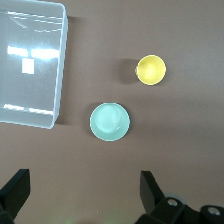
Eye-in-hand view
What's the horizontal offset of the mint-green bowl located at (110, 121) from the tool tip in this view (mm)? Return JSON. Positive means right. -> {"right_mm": 51}
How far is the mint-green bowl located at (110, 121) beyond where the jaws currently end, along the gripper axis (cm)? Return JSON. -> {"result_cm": 44.6}
